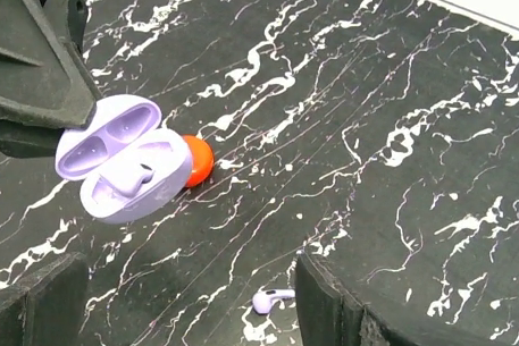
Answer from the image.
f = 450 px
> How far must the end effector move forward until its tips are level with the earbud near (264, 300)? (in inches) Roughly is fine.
3 in
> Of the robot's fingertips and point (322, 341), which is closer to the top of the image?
the robot's fingertips
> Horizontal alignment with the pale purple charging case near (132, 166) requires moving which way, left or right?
left
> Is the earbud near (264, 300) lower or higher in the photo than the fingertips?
lower
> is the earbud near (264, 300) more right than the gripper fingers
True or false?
true
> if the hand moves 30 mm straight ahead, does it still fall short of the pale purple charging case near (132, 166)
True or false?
true
